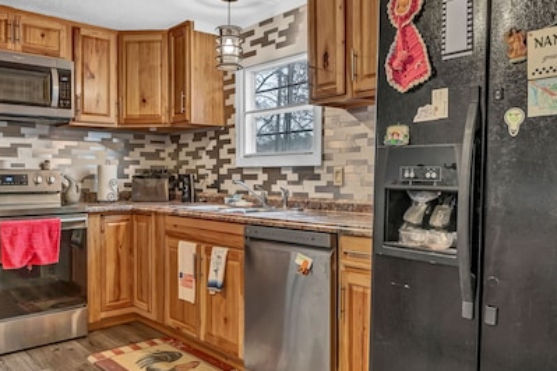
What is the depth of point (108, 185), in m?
4.070
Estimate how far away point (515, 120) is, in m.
1.455
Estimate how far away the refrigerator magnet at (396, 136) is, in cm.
178.2
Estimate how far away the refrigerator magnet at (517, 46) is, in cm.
146.3
